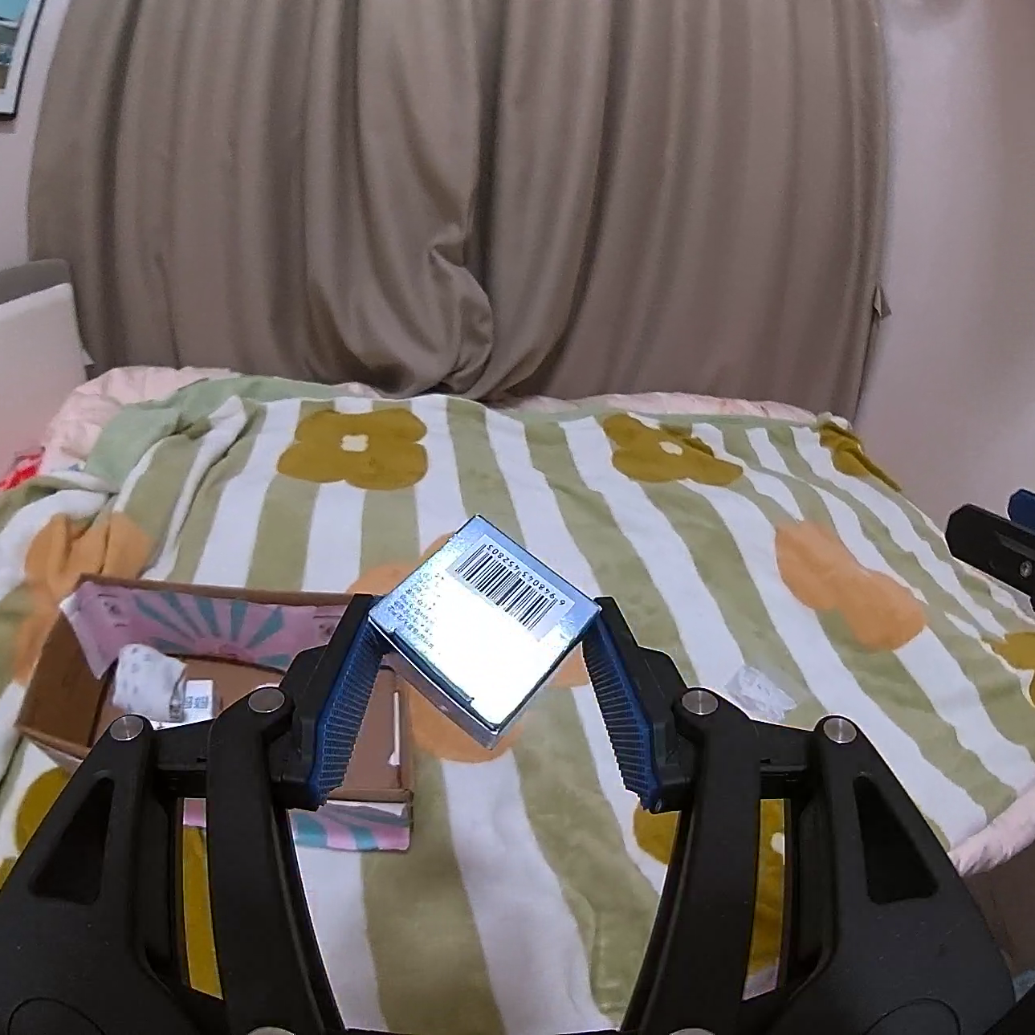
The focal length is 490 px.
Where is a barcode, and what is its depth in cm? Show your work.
Pixel: (491, 572)
Edges: (468, 555), (546, 613)
Span in pixels = √((546 − 468)² + (613 − 555)²) = 97 px
Physical span ≈ 2.1 cm
Distance from the camera = focal length × physical span / span in pixels = 490 × 2.1 / 97 = 10.6 cm
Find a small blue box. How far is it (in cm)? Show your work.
Pixel: (482, 623)
Edges: (412, 573), (546, 680)
Span in pixels = √((546 − 412)² + (680 − 573)²) = 171 px
Physical span ≈ 3.6 cm
Distance from the camera = focal length × physical span / span in pixels = 490 × 3.6 / 171 = 10.3 cm
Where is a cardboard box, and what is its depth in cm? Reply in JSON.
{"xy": [227, 641], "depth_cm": 38.5}
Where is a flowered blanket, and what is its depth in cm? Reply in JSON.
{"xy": [745, 543], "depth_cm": 59.0}
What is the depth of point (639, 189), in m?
0.933
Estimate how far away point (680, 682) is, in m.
0.082
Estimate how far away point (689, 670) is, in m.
0.453
